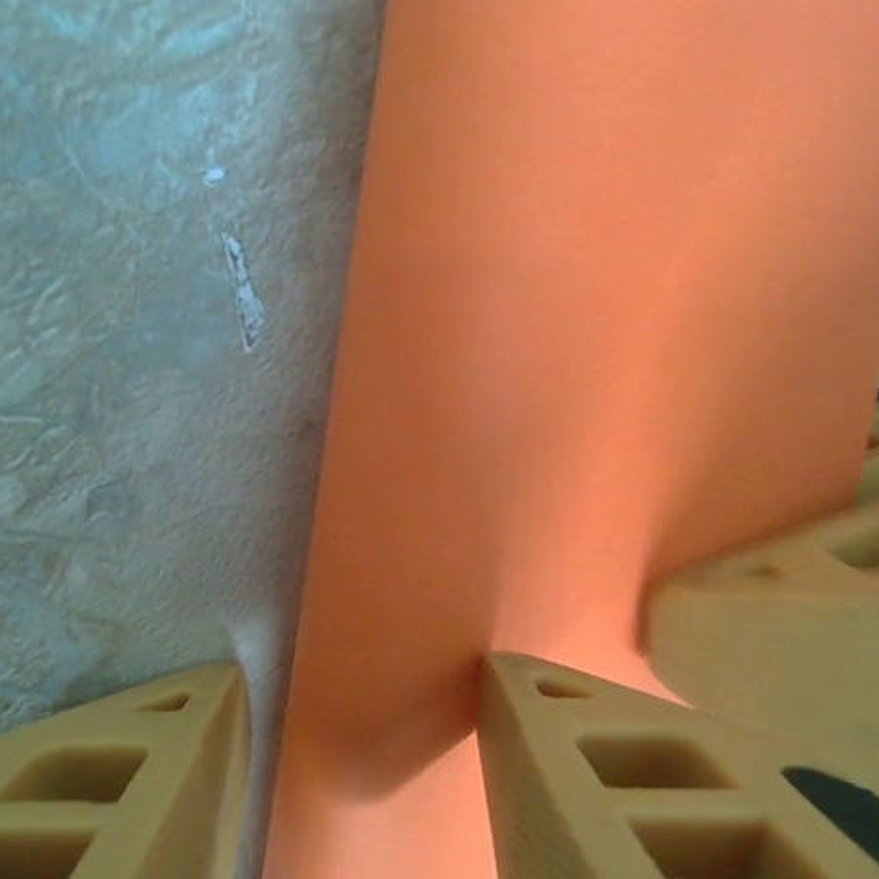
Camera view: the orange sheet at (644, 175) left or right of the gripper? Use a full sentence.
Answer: With respect to the fingers, the orange sheet at (644, 175) is located on the right.
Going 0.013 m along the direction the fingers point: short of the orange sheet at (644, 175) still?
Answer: Yes.
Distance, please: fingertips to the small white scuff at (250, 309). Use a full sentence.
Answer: The small white scuff at (250, 309) sits 5.0 cm from the gripper's fingertips.
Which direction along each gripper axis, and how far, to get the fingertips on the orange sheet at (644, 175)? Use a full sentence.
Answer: In the end effector's own frame, reaching the orange sheet at (644, 175) takes a move of 3.4 cm to the right, 5.9 cm up and 2.3 cm forward.
